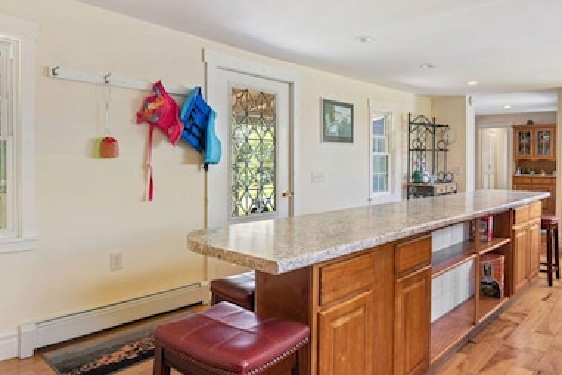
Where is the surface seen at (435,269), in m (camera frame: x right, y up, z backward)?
(0.88, -0.46, -2.33)

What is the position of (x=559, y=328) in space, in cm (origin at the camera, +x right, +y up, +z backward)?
(201, -102, -284)

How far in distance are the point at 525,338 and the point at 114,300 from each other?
114 inches

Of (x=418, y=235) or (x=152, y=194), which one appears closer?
(x=418, y=235)

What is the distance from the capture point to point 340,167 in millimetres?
5040

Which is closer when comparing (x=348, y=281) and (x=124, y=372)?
(x=348, y=281)

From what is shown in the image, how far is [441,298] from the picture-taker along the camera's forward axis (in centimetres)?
277

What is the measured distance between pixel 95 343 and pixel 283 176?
212cm

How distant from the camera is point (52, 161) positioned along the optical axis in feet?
10.00

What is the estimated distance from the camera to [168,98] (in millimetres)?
3442

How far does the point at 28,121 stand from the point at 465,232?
3.00m

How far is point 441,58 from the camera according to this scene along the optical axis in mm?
3932

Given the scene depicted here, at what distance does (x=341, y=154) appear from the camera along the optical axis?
5.05 m

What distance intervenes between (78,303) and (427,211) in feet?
7.86

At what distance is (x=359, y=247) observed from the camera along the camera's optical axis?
1.65 m

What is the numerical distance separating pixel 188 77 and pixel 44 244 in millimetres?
1563

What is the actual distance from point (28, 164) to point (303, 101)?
253cm

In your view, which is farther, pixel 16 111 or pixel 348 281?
pixel 16 111

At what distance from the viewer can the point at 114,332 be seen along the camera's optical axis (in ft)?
10.8

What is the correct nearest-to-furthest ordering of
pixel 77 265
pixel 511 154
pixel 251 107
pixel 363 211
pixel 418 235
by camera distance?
pixel 418 235 → pixel 363 211 → pixel 77 265 → pixel 251 107 → pixel 511 154

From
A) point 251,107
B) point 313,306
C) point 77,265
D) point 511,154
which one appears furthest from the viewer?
point 511,154

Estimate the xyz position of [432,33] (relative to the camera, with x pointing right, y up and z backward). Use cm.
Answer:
(120, 122, -319)

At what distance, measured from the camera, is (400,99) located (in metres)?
5.93
